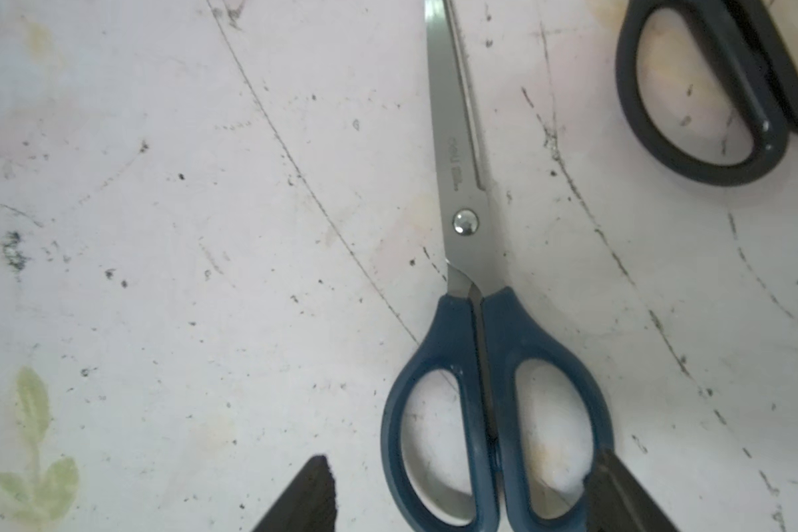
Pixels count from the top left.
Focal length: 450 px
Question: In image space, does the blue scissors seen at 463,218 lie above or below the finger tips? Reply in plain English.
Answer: In the image, the blue scissors seen at 463,218 is above the finger tips.

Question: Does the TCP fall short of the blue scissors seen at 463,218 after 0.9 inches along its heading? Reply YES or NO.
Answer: YES.

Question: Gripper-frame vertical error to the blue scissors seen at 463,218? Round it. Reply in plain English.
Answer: On the wrist cam picture, the blue scissors seen at 463,218 is away from where the fingers aim, vertically, by 1 inch up.

